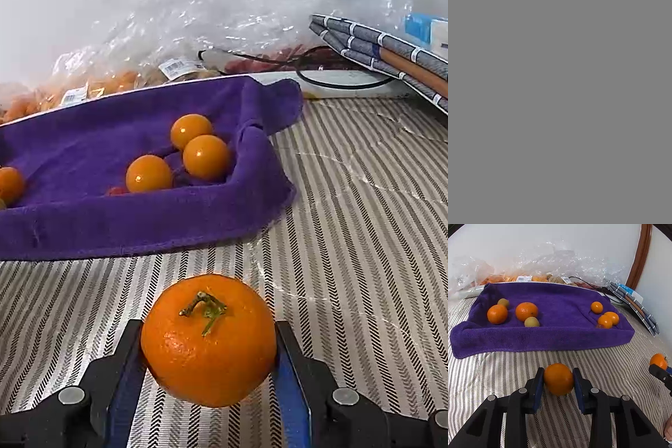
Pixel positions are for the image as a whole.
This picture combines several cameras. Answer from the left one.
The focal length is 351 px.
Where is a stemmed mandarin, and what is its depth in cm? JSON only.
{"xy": [209, 354], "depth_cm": 9.4}
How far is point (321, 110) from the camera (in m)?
0.324
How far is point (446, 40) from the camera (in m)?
0.259
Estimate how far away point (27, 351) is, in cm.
16.9
